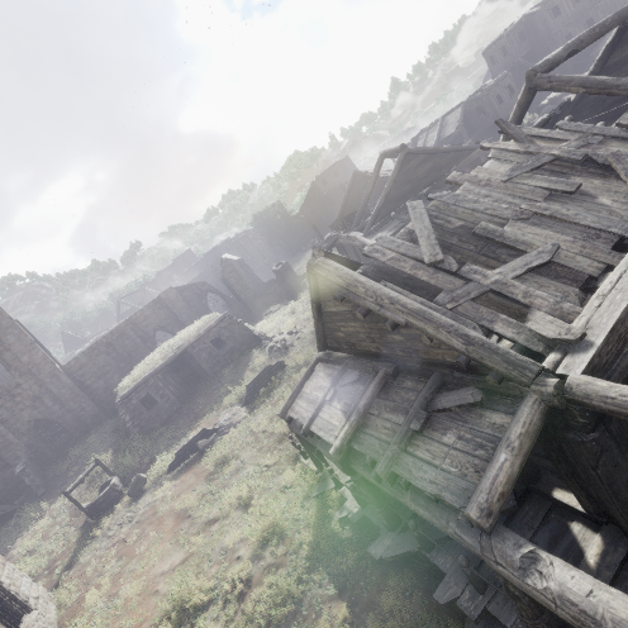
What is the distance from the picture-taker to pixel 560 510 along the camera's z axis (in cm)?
748

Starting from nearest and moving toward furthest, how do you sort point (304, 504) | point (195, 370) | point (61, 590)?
1. point (304, 504)
2. point (61, 590)
3. point (195, 370)

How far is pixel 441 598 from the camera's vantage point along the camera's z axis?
7657 millimetres

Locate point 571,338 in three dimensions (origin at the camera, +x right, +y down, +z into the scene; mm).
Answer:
(4039, 398, 6201)

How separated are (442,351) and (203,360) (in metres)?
20.9

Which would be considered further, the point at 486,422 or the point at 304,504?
the point at 304,504

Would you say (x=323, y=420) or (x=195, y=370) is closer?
(x=323, y=420)

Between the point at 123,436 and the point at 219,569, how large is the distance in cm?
1517

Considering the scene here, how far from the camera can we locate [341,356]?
12415mm

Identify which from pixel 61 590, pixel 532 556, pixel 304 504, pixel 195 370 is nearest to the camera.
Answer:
pixel 532 556

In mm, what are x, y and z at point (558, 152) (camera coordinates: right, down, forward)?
(5834, -3815, 9585)

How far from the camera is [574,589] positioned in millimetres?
4295

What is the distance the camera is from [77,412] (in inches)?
1157

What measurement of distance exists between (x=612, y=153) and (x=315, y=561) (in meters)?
12.2

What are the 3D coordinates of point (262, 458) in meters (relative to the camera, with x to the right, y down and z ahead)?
(-2.12, 6.11, 16.84)

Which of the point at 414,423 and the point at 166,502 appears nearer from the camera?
the point at 414,423

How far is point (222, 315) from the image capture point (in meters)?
27.0

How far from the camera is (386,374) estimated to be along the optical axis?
964 cm

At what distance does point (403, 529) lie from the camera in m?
9.51

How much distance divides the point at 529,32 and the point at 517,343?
155ft

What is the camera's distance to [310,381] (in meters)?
13.3

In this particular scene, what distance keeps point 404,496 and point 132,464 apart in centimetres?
1916

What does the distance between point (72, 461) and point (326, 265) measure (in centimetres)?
2597
